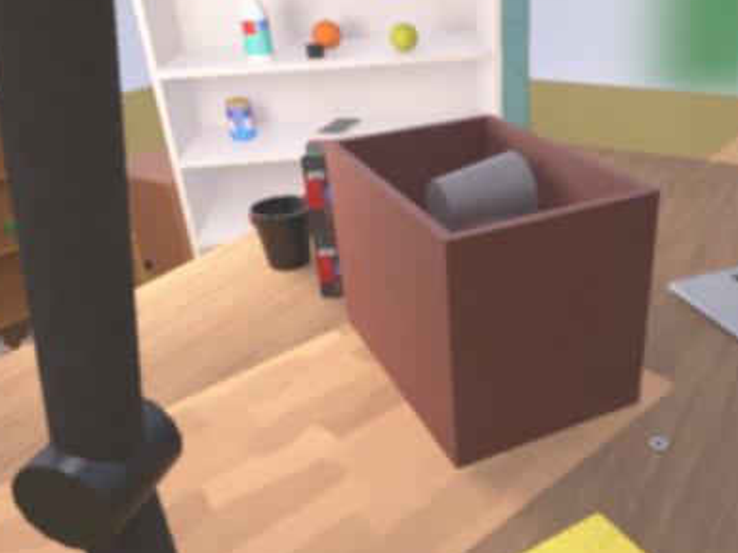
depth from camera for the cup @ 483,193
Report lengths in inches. In camera coordinates, the cup @ 483,193 has a depth of 28.3 in.
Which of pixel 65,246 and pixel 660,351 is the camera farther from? Of pixel 65,246 and pixel 660,351, the one farther from the camera is pixel 660,351.
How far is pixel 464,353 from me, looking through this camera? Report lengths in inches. The distance from the camera to pixel 464,353 is 22.8 in.
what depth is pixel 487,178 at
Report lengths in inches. Looking through the camera, pixel 487,178 is about 28.5 in away.
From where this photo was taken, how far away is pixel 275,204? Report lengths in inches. The depth of pixel 275,204 is 41.4 in.
